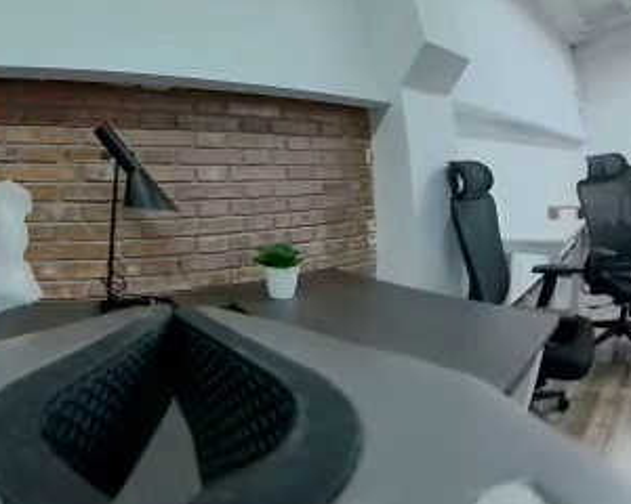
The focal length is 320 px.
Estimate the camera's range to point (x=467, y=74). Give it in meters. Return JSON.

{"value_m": 1.853}

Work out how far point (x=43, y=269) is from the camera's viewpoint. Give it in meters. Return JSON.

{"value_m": 0.719}

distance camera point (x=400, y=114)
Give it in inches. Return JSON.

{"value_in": 53.0}

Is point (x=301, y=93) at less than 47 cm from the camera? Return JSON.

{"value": false}

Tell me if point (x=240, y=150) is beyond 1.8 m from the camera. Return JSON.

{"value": false}

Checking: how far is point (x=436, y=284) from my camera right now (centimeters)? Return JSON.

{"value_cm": 157.6}

